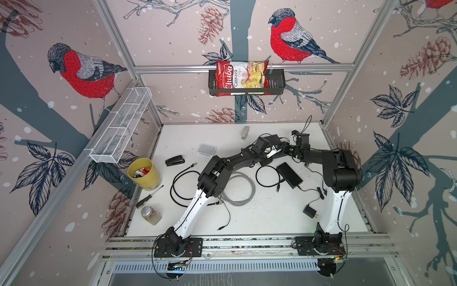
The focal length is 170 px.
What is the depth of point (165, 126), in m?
1.237
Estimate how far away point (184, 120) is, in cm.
126.6
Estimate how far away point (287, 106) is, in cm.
118.0
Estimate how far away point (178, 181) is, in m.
0.961
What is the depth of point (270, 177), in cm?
96.3
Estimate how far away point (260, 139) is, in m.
0.851
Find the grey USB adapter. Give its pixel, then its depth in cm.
(245, 130), 114.7 cm
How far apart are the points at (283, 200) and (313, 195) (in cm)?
16.1
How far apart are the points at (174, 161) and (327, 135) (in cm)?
103.5
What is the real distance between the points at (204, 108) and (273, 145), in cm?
55.1
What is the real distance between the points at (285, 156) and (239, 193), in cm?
36.6
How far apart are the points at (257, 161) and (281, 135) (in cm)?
42.4
